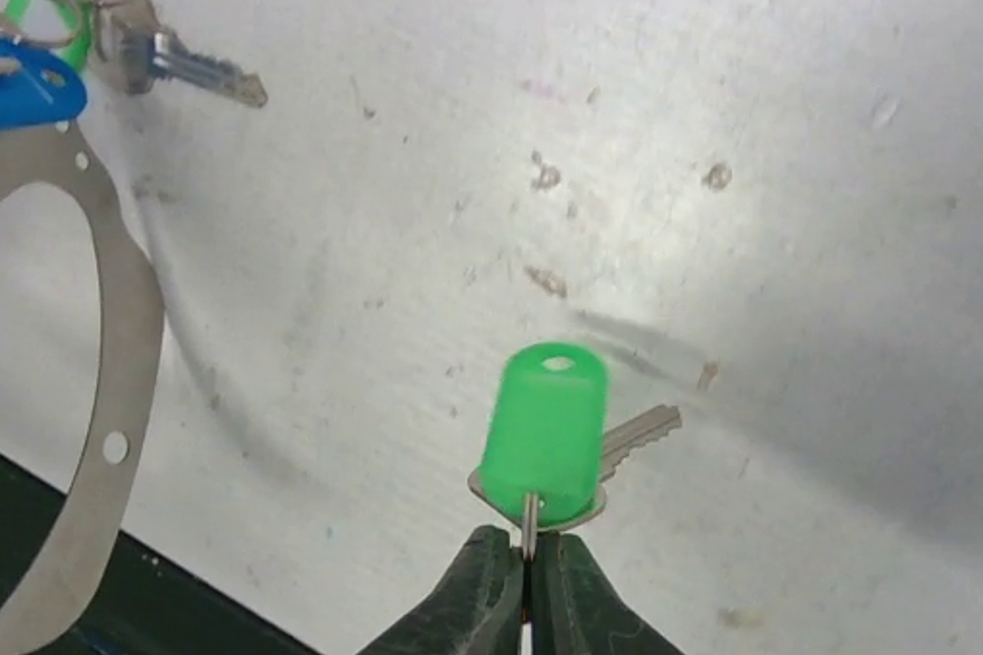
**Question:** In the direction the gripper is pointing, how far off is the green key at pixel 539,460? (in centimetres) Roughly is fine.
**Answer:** 1 centimetre.

